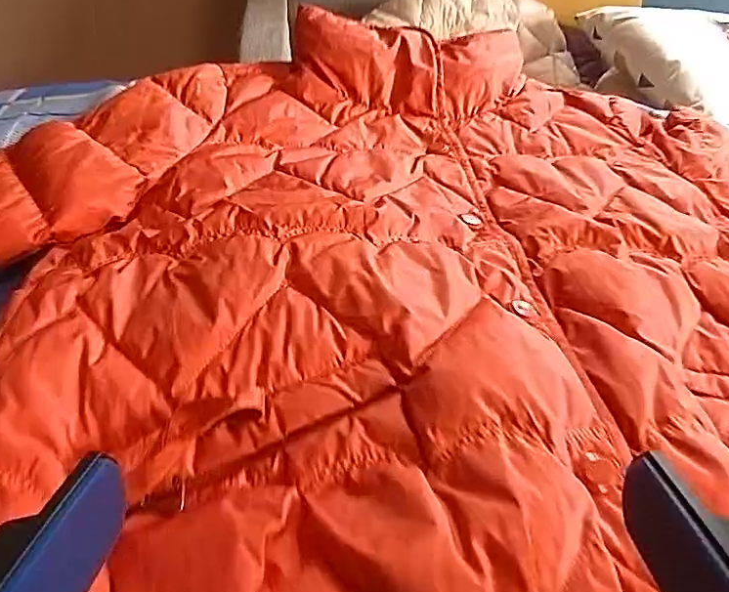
what depth is the spot at pixel 23,447 at
(Unit: centimetres)
20.5 centimeters
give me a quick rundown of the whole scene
An orange-red quilted puffer jacket is laid out flat and fills most of the view, with its high collar at the far end. Behind it are a cream puffy item, a white pillow with dark triangles and some blue checked fabric. Two dark blue gripper fingers reach in from the lower left and right.
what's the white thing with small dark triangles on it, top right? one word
Pillow
Could you check if the spot at pixel 253,320 is closer to the camera than 10 centimeters? True or false?
False
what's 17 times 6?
17 times 6 is 102.
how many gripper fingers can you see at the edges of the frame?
There are two gripper fingers in view.
Of the two, the pillow seen at 694,68 and the orange quilted puffer jacket seen at 372,341, which one is farther back?
The pillow
